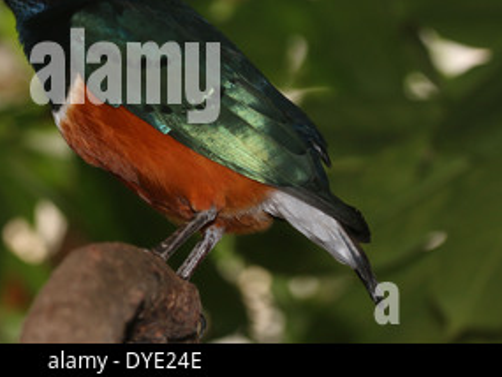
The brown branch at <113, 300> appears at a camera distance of 0.427 m.
